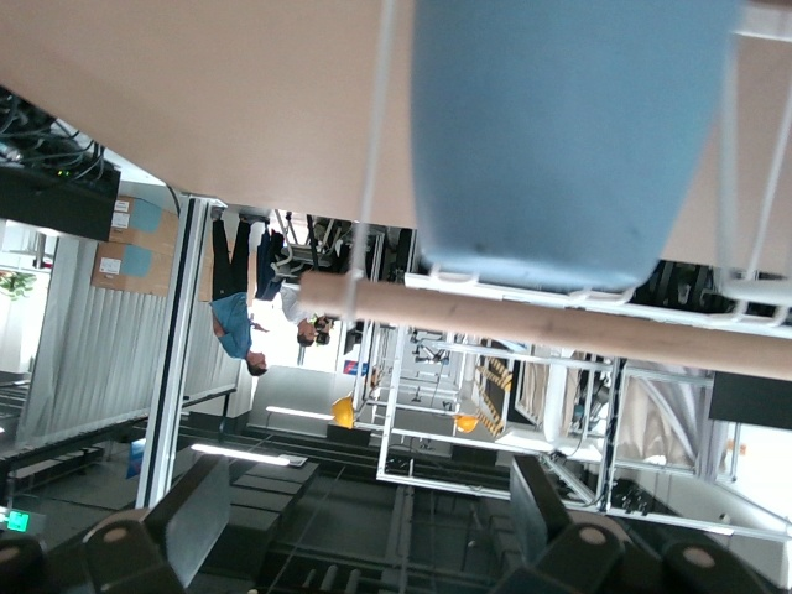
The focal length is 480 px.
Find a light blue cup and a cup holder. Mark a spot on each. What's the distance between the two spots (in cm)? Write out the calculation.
Light blue cup: pixel (558, 137), depth ~ 15.8 cm
Cup holder: pixel (375, 124), depth ~ 43.9 cm
Gap across the image ~ 13.2 cm
Depth gap = 43.9 - 15.8 = 28.1 cm
Straight-line distance = sqrt(gap across the image**2 + depth gap**2) = sqrt(13.2**2 + 28.1**2) = 31.0 cm
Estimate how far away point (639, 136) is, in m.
0.158
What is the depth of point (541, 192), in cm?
15.9
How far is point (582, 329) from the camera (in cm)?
15.5
